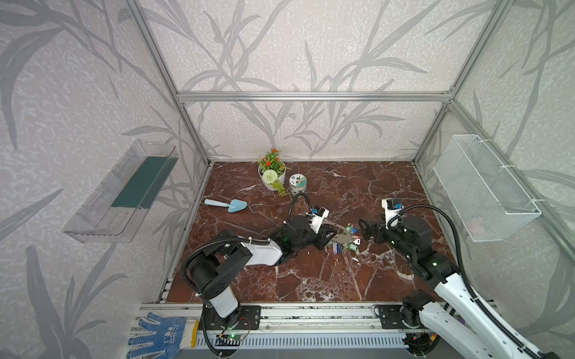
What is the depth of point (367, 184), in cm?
114.2
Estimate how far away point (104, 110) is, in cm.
64.1
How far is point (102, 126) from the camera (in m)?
0.64
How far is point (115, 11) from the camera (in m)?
0.68
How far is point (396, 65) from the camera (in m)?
0.90
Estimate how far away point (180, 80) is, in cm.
93.0
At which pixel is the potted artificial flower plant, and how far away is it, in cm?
(271, 170), 98.9 cm
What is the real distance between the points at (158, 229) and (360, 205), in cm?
87.0
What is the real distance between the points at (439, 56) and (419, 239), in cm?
75.6
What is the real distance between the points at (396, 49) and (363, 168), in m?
0.57
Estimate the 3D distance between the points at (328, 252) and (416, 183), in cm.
61.7
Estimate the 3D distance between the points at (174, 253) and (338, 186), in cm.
81.2
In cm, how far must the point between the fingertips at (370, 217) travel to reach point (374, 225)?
9.8
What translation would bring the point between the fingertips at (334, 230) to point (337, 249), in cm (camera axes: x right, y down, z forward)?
1.6, 8.8, 4.5
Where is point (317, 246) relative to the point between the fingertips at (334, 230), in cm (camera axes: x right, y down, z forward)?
-7.0, 4.0, -6.8
